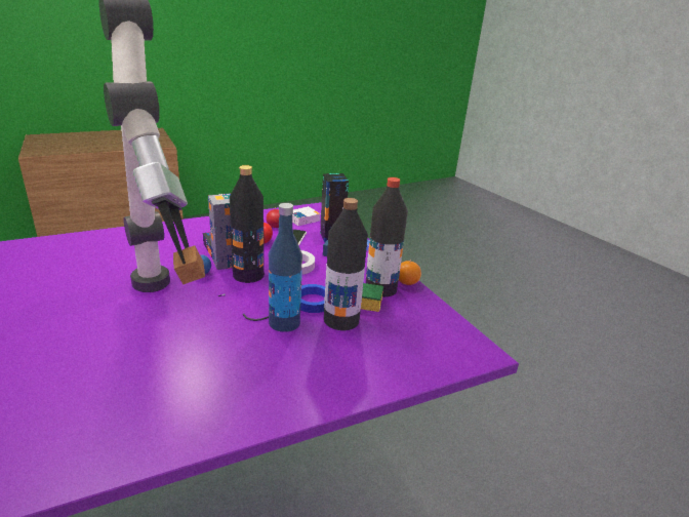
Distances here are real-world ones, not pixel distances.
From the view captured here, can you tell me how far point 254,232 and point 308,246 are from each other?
30.8 cm

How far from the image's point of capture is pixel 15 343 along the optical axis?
102.7cm

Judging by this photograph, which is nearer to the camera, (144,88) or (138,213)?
(144,88)

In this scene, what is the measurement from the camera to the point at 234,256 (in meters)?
1.298

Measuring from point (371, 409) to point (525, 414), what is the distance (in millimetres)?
1503

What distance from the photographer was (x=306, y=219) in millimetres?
1686

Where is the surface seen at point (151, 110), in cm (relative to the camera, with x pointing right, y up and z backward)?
(-35.4, 27.0, -87.3)

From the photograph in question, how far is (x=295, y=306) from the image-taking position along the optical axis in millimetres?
1118

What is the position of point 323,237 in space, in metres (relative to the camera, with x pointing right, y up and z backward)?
(-0.071, 0.068, -1.584)

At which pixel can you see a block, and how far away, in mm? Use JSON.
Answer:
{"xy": [190, 266], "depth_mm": 858}

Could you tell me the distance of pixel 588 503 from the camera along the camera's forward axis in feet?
5.971

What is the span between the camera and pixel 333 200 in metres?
1.515

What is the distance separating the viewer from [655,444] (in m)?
2.099

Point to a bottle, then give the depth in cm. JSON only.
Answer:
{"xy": [345, 269], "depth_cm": 108.2}

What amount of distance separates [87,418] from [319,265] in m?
0.747

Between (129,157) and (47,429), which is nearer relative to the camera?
(47,429)

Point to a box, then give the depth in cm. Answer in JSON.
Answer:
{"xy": [220, 230], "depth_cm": 132.1}

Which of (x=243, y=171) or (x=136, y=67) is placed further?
(x=243, y=171)

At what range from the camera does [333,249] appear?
107.3 cm

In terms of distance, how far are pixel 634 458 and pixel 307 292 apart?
162.3 cm
